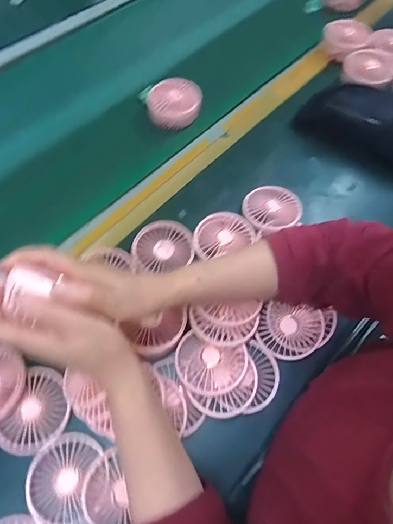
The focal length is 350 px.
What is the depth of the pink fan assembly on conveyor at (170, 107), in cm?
62.9
